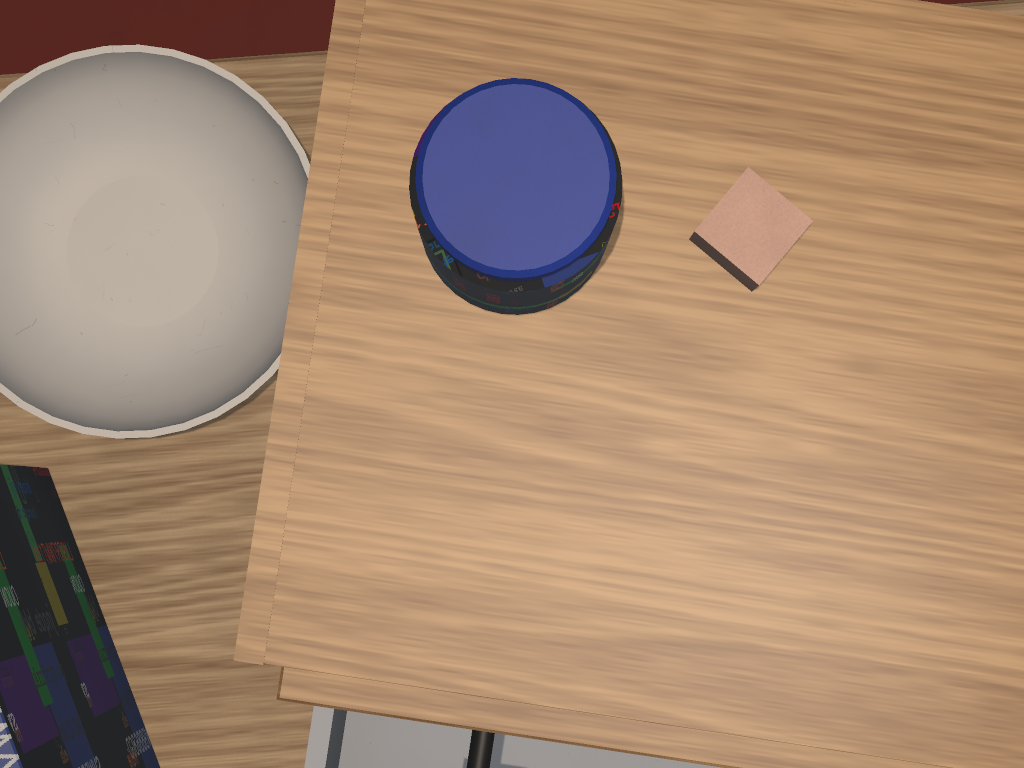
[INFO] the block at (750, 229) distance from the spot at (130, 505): 424 millimetres
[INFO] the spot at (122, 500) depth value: 1195 millimetres
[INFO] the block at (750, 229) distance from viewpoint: 861 millimetres
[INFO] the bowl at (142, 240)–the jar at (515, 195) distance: 460 millimetres
